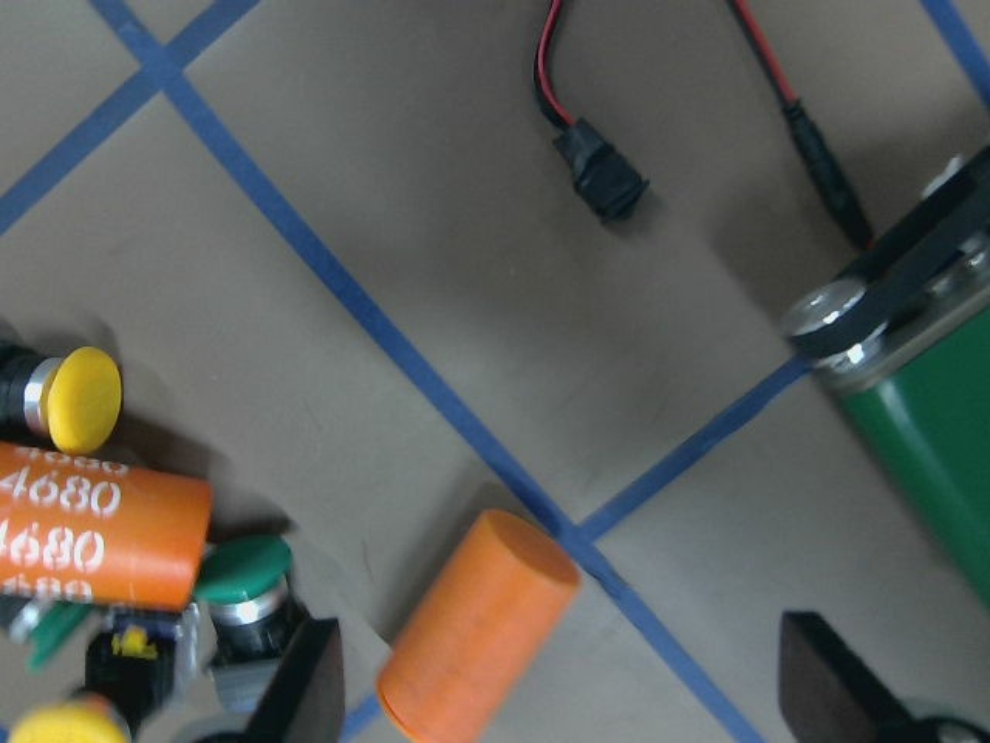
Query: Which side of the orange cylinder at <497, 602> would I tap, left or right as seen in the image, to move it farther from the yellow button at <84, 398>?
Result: Left
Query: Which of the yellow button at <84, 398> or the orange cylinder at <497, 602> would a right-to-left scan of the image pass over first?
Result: The orange cylinder
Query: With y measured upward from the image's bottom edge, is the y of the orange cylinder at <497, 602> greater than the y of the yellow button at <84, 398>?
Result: No
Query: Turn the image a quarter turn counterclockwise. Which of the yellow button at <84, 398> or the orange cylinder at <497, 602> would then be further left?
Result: The yellow button
